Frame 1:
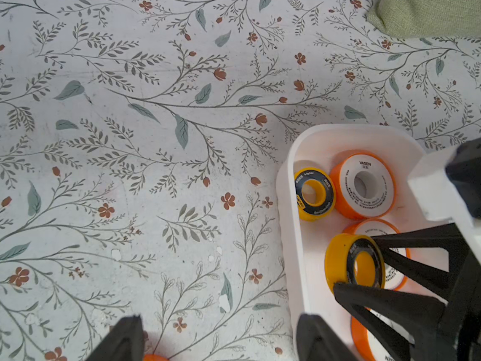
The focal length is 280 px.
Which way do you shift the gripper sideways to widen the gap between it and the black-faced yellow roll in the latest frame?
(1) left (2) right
1
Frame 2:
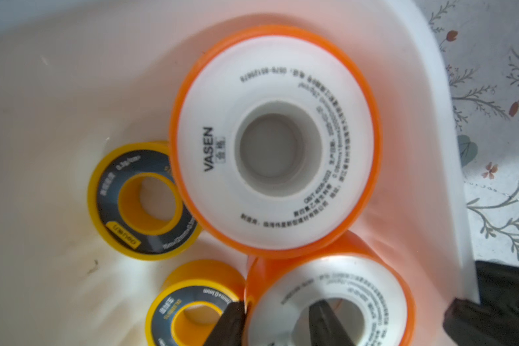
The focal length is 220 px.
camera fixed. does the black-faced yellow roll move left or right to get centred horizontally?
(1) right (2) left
1
